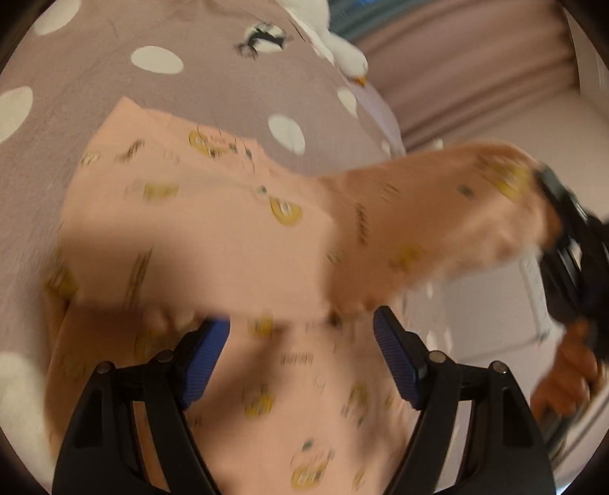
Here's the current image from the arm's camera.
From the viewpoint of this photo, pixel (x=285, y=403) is 13.4 cm away.
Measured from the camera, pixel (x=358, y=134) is 38.7 cm away.
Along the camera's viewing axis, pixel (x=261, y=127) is 25.2 cm out.
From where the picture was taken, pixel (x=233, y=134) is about 21.3 cm away.
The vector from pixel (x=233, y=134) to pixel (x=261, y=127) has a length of 5.2 cm.
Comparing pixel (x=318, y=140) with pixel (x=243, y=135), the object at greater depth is pixel (x=318, y=140).
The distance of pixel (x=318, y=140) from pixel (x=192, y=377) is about 33.9 cm.
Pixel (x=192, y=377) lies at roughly 6.8 cm from the camera.
